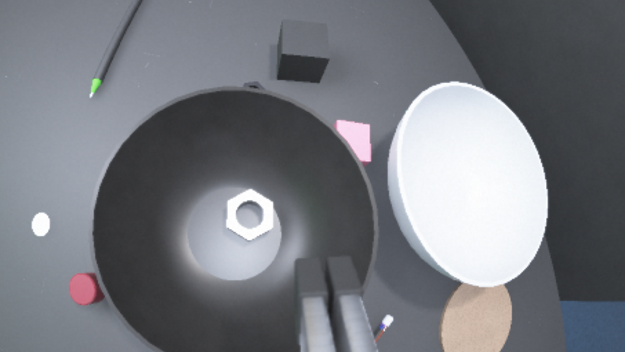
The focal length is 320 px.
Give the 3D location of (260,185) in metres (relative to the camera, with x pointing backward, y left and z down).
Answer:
(-0.246, 0.041, 0.007)

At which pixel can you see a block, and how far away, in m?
(356, 138), 0.256 m

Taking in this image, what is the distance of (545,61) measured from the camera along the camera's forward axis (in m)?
0.399

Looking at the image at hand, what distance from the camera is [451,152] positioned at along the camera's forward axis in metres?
0.292

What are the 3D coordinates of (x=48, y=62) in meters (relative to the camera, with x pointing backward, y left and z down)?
(-0.238, 0.267, -0.125)

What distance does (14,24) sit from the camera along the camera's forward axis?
240mm

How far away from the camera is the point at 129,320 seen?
148 mm

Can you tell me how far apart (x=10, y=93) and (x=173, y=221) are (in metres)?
0.242

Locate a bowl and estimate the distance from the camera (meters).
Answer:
(188, 242), 0.224 meters

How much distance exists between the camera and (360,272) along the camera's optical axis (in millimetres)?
190

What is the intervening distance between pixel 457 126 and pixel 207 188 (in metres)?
0.228

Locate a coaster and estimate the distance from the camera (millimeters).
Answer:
[475,325], 256 millimeters

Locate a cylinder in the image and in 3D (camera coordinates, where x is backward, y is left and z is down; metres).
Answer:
(86,289), at (-0.180, 0.161, 0.081)

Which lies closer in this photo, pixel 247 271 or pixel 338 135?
pixel 338 135

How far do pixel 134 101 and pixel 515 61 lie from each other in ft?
1.845

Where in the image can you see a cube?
(302, 51)

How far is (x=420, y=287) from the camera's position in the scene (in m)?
0.258

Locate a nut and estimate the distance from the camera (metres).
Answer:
(250, 199), 0.226 metres

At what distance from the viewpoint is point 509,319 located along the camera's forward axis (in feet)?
0.873

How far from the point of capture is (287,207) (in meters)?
0.245

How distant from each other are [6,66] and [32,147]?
0.127m
